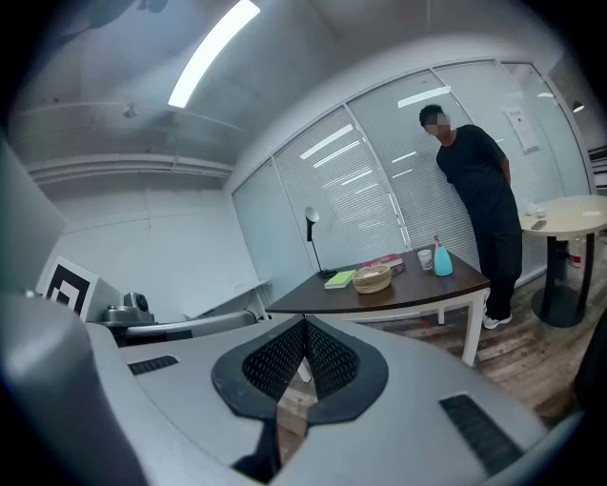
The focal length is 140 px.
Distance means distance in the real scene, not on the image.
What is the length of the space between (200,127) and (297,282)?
2632 mm

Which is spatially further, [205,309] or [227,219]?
[227,219]

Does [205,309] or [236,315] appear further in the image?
[205,309]

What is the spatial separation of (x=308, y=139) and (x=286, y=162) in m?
0.38

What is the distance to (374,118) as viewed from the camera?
3.449 ft

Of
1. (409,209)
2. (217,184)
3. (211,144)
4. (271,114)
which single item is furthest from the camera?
(217,184)

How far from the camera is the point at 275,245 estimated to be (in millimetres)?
1948

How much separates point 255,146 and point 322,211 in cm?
145.3

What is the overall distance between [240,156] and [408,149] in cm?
228.8

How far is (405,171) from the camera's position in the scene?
103.6cm

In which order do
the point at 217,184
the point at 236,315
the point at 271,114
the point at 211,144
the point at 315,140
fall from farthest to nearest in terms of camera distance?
1. the point at 217,184
2. the point at 211,144
3. the point at 271,114
4. the point at 315,140
5. the point at 236,315

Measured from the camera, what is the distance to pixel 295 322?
99 millimetres

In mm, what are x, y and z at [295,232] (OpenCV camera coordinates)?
(-93, -122, 1743)

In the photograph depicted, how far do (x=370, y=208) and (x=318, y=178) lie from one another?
0.63 meters

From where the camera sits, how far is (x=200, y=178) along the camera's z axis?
2.04m

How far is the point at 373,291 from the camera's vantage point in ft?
2.07

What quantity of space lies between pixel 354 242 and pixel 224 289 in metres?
1.84

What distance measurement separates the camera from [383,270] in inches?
27.91

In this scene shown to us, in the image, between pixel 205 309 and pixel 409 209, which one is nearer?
pixel 409 209

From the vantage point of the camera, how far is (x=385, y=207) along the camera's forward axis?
118.6cm

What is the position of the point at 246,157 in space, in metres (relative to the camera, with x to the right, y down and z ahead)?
(-0.892, -1.331, 1.972)

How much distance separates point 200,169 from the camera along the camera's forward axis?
5.844 ft

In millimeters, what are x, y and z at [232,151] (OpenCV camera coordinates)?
(-1219, -1590, 2102)
